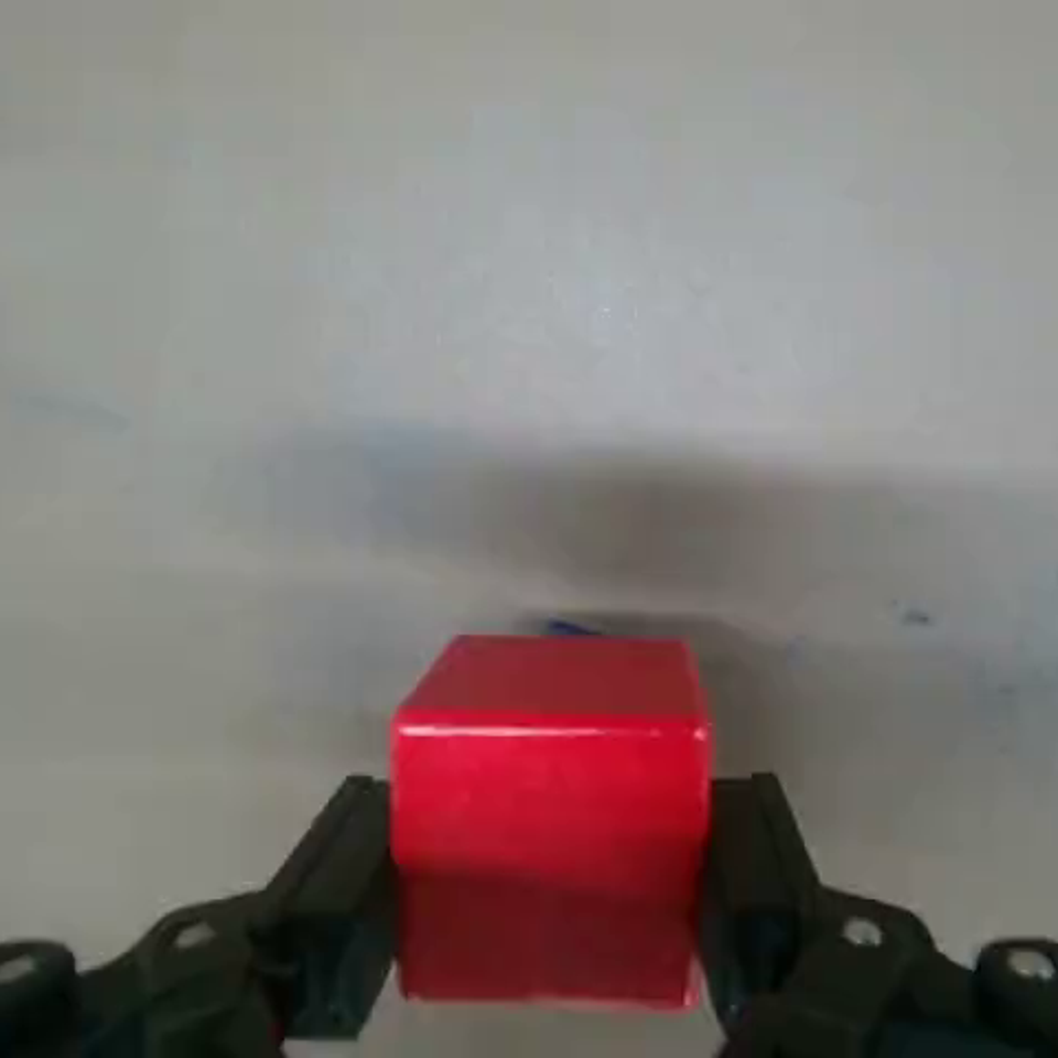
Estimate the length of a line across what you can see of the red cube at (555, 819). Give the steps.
True size ≈ 4.6 cm
Endpoints: (389, 814), (709, 824)
Size in pixels = √((709 − 389)² + (824 − 814)²) = 320 px
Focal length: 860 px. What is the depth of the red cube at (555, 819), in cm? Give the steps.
Distance = focal length × true size / size in pixels = 860 × 4.6 / 320 = 12.4 cm
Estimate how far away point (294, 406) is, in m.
0.225
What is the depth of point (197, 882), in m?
0.246
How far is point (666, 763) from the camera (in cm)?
12.1
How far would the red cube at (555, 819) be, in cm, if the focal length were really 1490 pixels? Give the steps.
Distance = focal length × true size / size in pixels = 1490 × 4.6 / 320 = 21.4 cm
